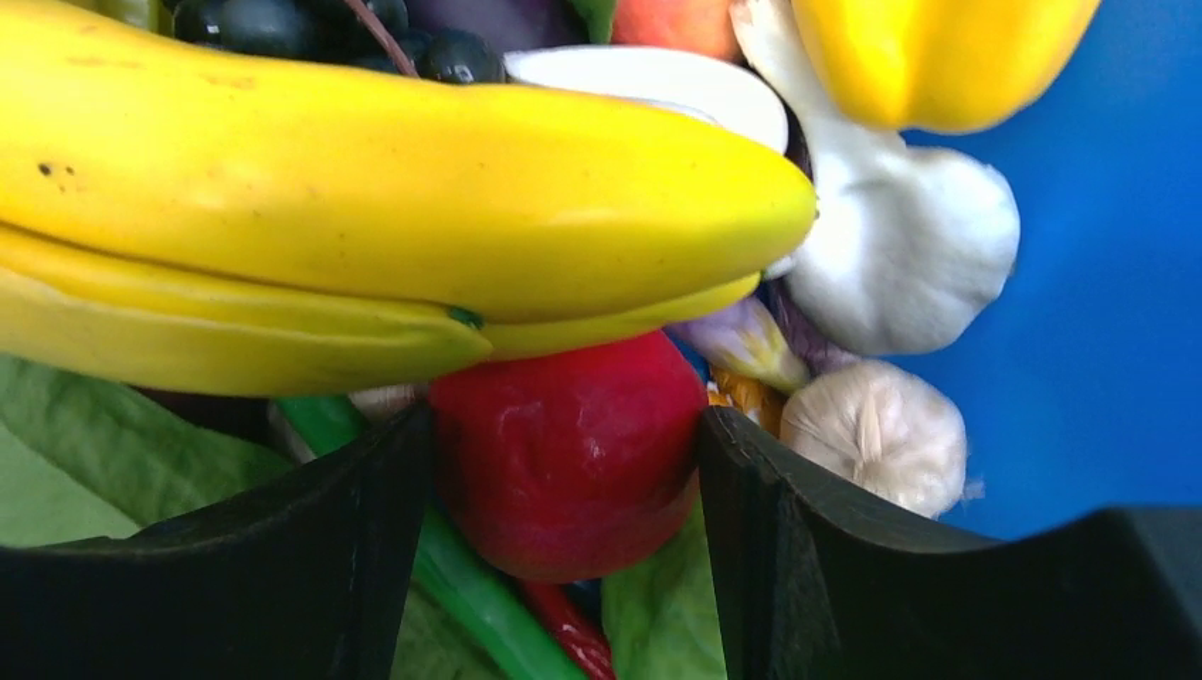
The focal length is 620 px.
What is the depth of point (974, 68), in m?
0.123
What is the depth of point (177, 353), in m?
0.074
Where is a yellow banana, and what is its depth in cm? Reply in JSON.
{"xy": [383, 200], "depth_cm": 6.6}
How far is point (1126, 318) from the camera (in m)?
0.137
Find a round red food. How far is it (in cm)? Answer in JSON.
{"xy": [569, 454], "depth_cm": 12.6}
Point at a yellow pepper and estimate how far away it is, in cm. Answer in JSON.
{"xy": [936, 57], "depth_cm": 12.5}
